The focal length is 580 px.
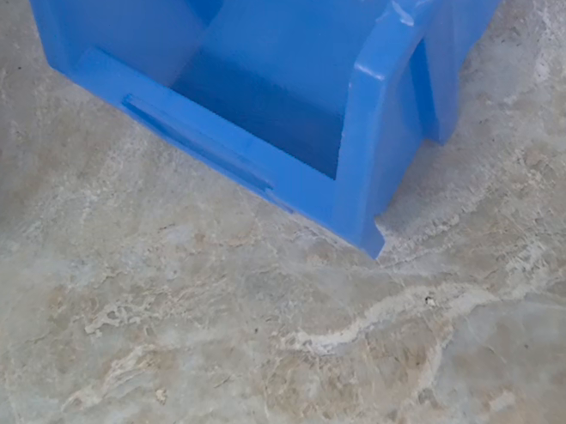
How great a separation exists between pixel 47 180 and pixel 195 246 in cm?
8.6

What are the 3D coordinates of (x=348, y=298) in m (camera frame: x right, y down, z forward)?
(0.030, 0.035, 0.258)

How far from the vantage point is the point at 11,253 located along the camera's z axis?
1.048ft

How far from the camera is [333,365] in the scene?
0.25m

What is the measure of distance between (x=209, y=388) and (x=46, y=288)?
9.3cm

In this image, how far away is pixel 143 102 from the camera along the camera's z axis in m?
0.25

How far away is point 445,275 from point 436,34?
0.11m

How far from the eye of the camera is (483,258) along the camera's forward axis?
24.1cm

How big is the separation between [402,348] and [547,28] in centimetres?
15.7

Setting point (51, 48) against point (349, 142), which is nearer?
point (349, 142)

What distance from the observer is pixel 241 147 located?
0.23m

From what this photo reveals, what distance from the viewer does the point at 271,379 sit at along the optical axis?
10.31 inches

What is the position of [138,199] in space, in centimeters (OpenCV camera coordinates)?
(-6.4, -0.7, 30.4)

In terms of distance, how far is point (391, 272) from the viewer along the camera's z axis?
10.00 inches

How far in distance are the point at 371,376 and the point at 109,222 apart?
0.14 metres

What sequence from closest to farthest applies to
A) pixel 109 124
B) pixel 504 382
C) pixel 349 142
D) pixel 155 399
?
1. pixel 349 142
2. pixel 504 382
3. pixel 155 399
4. pixel 109 124

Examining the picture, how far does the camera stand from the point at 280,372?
0.26 metres

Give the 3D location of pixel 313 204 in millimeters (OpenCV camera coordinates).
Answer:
(12, -3, 212)

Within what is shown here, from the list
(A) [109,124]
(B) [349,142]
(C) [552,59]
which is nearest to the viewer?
(B) [349,142]

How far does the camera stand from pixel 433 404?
0.775 ft

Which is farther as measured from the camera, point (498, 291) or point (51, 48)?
point (51, 48)

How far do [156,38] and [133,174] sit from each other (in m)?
0.06

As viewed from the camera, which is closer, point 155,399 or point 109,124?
point 155,399
